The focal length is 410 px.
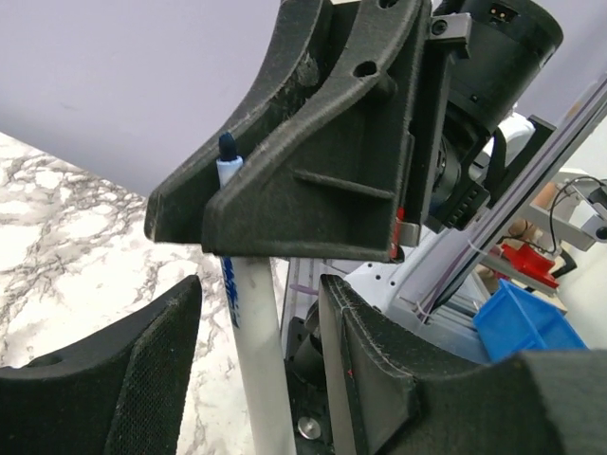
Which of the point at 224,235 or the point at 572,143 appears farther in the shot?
the point at 572,143

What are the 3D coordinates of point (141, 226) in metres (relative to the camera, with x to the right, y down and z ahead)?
(-0.267, -0.002, 0.662)

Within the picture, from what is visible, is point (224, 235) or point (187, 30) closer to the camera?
point (224, 235)

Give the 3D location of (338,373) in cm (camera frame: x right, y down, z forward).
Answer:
(0.9, 3.8, 10.6)

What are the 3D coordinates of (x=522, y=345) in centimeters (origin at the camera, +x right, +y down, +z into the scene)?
(39.9, 21.6, 76.8)

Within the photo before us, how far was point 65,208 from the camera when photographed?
608mm

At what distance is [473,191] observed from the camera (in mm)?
277

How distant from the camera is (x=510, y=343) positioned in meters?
0.80

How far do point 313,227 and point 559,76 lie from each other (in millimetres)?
694

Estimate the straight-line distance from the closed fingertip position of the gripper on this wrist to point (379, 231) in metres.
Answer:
0.05

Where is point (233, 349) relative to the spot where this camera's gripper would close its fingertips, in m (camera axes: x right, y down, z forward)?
(-0.078, 0.143, 0.397)

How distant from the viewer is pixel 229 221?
99mm

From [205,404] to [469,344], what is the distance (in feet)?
1.96

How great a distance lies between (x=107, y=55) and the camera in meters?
0.67

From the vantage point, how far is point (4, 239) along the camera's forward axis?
1.657 feet

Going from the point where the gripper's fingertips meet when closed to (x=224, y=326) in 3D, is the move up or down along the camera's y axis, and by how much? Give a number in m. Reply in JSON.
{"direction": "down", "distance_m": 0.119}

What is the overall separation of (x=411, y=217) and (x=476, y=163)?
151 millimetres

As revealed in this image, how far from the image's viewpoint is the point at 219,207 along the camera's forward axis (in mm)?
97

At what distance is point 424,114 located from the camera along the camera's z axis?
0.547 feet

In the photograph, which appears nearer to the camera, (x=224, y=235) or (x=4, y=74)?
(x=224, y=235)

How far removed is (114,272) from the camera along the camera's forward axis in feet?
1.81

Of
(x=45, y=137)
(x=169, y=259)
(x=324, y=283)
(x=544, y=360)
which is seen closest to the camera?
(x=544, y=360)

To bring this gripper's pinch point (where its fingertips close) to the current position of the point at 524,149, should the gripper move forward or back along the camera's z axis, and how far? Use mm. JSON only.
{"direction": "forward", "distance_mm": 309}

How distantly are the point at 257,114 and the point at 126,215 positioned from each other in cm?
60.0

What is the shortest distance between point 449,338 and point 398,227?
2.468 ft

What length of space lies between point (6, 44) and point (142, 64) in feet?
0.78

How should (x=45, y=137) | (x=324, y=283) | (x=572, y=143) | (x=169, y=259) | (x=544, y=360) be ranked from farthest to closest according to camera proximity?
(x=45, y=137)
(x=572, y=143)
(x=169, y=259)
(x=324, y=283)
(x=544, y=360)
